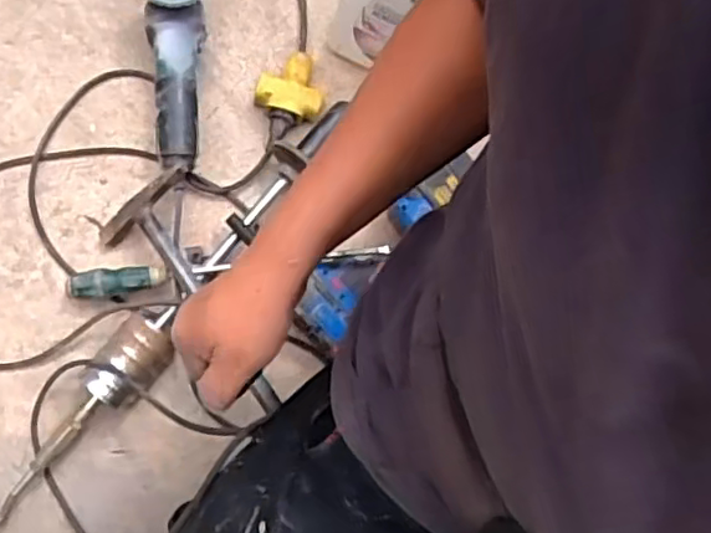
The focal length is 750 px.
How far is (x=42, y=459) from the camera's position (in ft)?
2.598

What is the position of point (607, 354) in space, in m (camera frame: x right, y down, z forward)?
(0.095, 0.034, 0.307)

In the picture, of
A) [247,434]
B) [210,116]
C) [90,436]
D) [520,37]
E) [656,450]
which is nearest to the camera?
[520,37]

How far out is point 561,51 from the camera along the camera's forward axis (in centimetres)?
26.5

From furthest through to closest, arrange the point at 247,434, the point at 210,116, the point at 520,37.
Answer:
the point at 210,116
the point at 247,434
the point at 520,37

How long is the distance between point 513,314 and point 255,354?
20.0 cm

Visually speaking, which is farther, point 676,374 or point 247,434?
point 247,434

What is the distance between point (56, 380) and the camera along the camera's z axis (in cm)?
82.4

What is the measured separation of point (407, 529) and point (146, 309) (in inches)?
16.12

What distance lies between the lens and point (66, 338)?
0.834 metres

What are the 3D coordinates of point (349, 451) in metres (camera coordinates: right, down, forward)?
(-0.006, 0.138, 0.570)

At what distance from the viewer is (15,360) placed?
830 mm

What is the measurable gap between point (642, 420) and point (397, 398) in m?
0.271

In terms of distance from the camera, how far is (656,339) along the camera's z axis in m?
0.283

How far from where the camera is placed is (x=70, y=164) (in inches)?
35.11

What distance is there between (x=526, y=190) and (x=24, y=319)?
71.9 centimetres

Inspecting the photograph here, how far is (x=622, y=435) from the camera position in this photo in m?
0.322

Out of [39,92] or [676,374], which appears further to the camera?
[39,92]

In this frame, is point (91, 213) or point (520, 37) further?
point (91, 213)

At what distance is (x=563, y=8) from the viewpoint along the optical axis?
0.851ft

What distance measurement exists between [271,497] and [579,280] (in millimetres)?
396

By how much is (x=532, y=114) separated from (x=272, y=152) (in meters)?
0.640

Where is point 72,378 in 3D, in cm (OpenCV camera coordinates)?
(-32.5, 13.0, 82.7)
